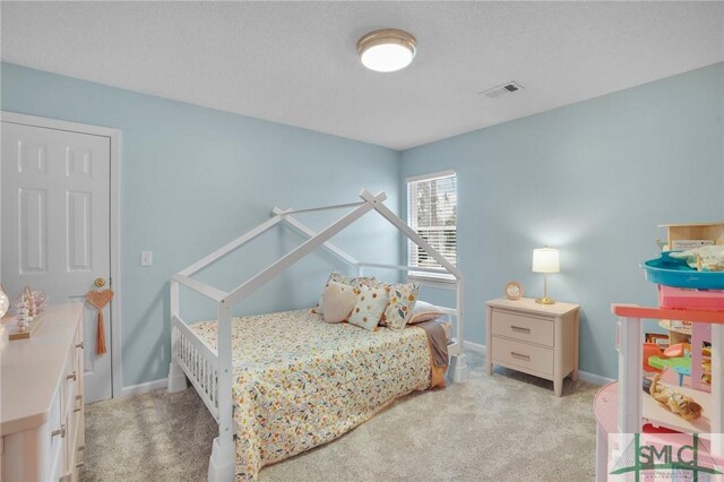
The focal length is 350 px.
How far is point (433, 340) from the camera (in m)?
2.766
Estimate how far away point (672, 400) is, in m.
0.964
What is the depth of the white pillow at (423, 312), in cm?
289.0
